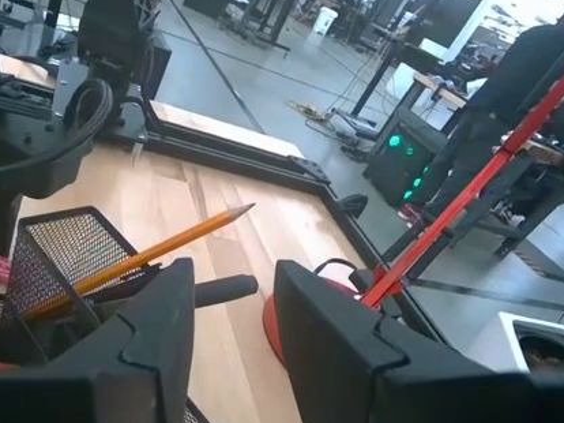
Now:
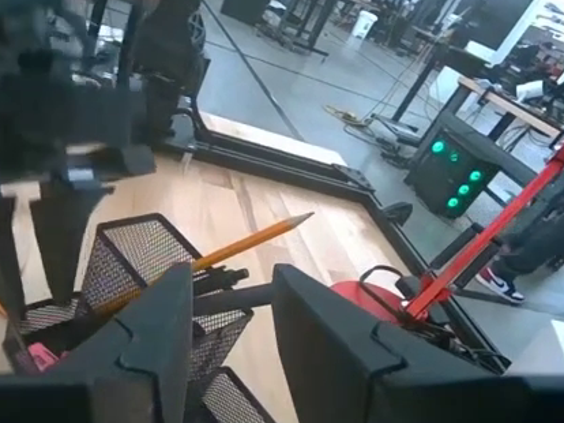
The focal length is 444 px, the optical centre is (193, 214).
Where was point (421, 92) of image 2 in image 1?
[379, 87]
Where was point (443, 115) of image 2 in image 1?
[399, 110]
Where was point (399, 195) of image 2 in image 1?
[356, 188]
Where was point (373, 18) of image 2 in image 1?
[334, 14]
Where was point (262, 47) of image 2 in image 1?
[224, 40]
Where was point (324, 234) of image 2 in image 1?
[280, 227]
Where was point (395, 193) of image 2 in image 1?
[353, 185]
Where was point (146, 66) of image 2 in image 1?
[92, 51]
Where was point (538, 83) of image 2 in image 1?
[486, 81]
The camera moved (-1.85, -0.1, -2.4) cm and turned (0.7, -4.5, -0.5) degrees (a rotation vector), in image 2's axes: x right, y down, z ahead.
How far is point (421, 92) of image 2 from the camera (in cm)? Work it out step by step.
Match in image 1: (379, 87)
Lens distortion: small
Corrected for the turn = (379, 87) rotated by (-0.7, 4.5, 0.5) degrees = (422, 90)
Shift in y = 90 − 92 = -2 px, too small to triangulate
Depth by eye ≈ 429.4 cm
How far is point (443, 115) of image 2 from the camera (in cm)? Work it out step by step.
Match in image 1: (399, 110)
Lens distortion: small
Corrected for the turn = (399, 110) rotated by (-0.7, 4.5, 0.5) degrees = (443, 114)
Shift in y = 114 − 115 = -1 px, too small to triangulate
Depth by eye ≈ 350.5 cm
